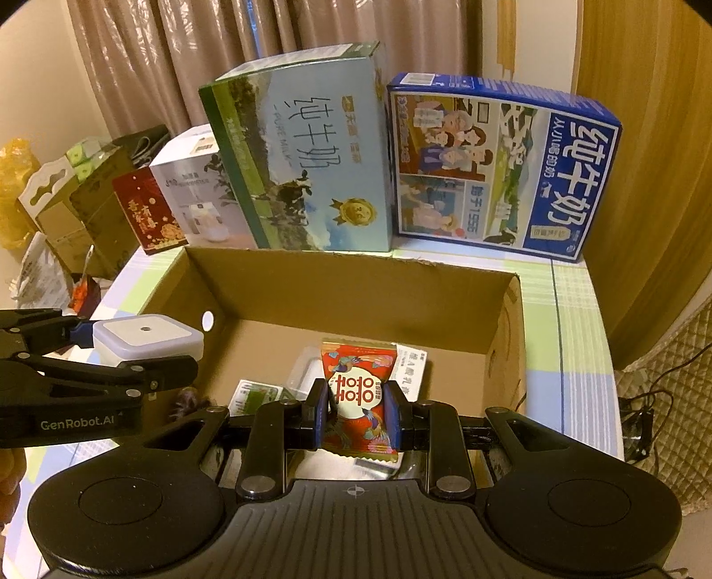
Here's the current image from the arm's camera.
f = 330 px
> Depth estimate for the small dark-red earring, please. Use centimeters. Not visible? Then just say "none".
none
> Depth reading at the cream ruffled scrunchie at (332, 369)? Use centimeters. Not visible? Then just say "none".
none
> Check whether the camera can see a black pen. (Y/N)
N
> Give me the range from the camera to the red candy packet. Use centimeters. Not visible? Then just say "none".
13.3cm
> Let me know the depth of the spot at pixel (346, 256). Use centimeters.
27.6cm
